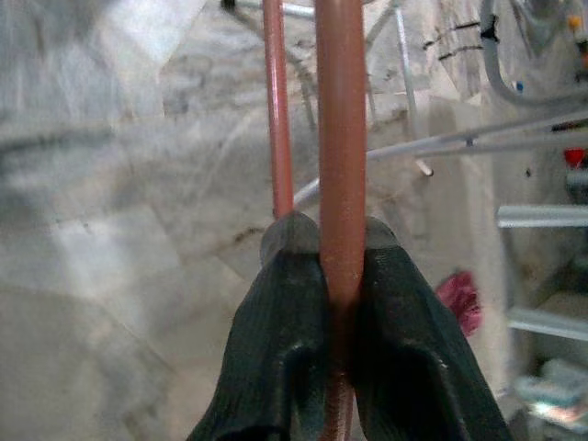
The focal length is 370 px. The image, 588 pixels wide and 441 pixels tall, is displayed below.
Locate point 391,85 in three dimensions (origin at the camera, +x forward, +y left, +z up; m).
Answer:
(1.153, -0.303, 0.401)

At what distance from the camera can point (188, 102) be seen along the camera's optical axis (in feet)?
2.696

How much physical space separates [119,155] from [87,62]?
0.598ft

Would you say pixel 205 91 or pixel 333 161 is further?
pixel 205 91

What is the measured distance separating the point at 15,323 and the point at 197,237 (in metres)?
0.360

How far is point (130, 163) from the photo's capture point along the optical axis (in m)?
0.762

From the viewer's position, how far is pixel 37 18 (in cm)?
68.1

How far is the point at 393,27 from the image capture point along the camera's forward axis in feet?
3.778

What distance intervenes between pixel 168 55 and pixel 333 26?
84.2 centimetres

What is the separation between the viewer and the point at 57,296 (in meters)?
0.706

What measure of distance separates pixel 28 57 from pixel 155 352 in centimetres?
61.6

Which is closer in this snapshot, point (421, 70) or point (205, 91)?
point (205, 91)

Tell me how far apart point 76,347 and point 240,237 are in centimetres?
39.4

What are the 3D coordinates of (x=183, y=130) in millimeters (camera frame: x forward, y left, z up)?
(817, 238, 188)

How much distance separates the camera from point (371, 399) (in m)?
0.062

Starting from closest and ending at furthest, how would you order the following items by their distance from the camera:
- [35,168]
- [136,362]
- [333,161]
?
[333,161] → [35,168] → [136,362]

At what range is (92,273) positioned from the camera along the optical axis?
0.735m

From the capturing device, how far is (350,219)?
0.066 m

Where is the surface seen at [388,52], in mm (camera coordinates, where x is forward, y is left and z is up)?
(1141, -289, 498)

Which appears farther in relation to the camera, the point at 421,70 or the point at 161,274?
the point at 421,70

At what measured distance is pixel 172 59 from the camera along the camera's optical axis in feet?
2.634

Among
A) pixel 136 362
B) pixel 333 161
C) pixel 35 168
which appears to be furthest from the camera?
pixel 136 362

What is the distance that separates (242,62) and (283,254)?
0.906 meters
